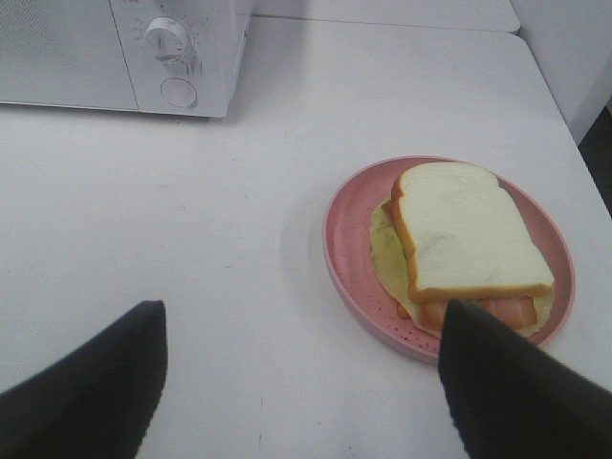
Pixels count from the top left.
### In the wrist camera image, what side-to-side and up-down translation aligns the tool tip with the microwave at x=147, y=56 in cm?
14.3 cm to the left, 4.7 cm up

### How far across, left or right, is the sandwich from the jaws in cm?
12.1 cm to the right

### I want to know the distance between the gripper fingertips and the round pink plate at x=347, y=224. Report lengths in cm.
32.2 cm

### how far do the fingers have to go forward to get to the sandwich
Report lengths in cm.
24.9 cm

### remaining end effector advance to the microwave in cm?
38.3 cm

